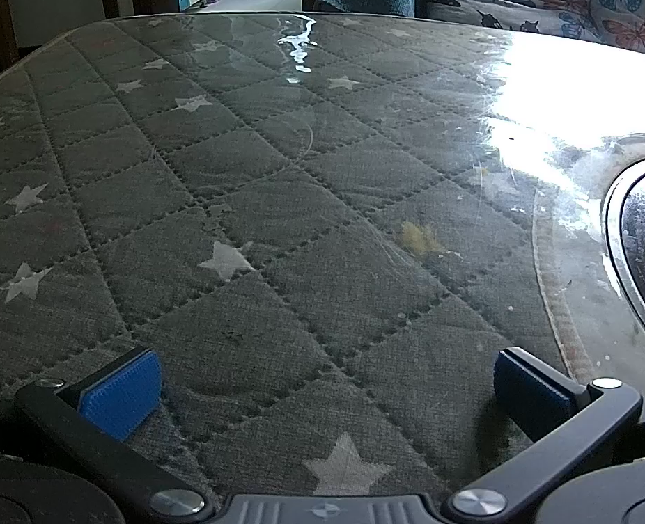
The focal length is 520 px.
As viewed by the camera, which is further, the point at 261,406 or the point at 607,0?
the point at 607,0

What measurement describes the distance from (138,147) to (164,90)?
85 mm

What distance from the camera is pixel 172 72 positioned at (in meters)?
0.375

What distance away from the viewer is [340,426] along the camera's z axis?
0.154 meters

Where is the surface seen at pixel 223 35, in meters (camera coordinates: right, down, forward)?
(-0.092, -0.208, 0.442)

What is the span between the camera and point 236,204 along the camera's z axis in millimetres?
241

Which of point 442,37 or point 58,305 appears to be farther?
point 442,37

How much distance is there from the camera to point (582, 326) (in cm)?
18.2

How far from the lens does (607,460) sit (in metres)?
0.082

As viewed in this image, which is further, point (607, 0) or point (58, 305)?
point (607, 0)

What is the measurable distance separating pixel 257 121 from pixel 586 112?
225mm

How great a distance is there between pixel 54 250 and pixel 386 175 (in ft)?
0.544

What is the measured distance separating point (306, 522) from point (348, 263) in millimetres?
149

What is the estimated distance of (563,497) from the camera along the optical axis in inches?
2.48

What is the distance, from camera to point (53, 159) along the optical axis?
0.282m

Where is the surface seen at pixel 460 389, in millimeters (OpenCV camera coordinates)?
(45, 42, 162)

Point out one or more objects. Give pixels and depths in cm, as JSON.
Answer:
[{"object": "quilted table cover", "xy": [214, 184], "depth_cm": 25.4}]

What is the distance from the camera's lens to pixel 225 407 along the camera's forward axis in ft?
0.521
